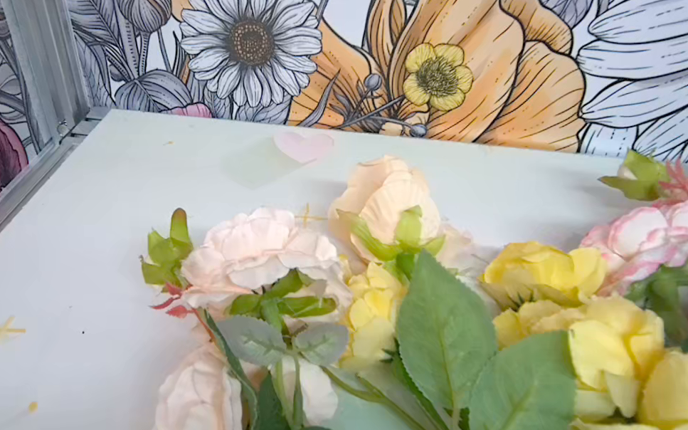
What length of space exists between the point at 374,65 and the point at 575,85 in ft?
0.532

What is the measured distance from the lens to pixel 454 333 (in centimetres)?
20.0

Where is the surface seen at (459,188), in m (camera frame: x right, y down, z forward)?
(0.082, -0.018, 0.374)

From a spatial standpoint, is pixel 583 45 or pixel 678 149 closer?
pixel 583 45

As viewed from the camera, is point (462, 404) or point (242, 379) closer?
point (242, 379)

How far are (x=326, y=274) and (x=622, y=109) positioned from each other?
13.97 inches

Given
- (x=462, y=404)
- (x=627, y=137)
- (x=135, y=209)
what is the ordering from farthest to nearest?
(x=627, y=137), (x=135, y=209), (x=462, y=404)

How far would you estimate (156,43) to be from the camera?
40.8cm

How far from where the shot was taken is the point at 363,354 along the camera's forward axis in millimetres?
217

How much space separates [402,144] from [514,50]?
0.357 ft

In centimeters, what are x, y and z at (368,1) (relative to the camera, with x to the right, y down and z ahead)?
(1.5, -15.7, 38.8)

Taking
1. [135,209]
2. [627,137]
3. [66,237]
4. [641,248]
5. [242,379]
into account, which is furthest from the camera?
[627,137]

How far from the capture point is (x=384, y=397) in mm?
218

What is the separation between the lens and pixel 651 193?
0.328 m

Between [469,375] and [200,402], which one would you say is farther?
[469,375]

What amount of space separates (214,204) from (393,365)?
0.577 feet

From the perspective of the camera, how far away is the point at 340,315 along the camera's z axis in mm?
216

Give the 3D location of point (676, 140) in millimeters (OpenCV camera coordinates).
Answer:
(273, -58, 452)

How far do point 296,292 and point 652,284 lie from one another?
18.0 centimetres

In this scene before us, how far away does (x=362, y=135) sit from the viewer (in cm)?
42.1

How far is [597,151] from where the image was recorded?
46.1cm

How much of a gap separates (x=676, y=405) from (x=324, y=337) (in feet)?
0.375

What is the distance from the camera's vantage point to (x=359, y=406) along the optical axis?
220 millimetres
